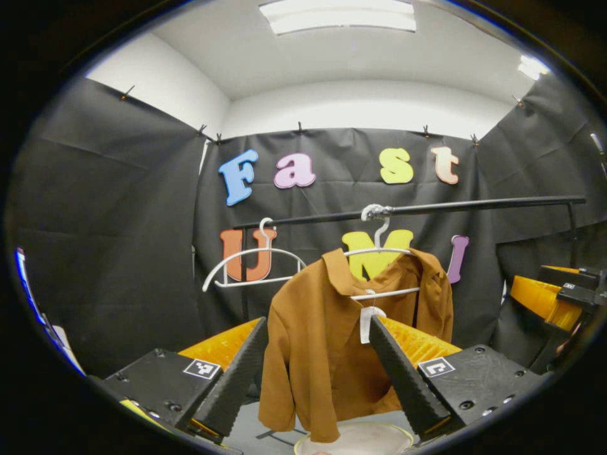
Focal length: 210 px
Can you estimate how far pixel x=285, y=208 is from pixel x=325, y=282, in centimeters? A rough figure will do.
76 cm

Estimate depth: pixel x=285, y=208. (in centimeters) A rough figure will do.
104 cm

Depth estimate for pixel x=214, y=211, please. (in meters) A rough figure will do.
1.10 m

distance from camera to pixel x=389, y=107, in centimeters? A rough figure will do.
144 cm

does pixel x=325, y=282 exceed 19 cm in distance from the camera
yep

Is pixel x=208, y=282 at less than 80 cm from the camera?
yep

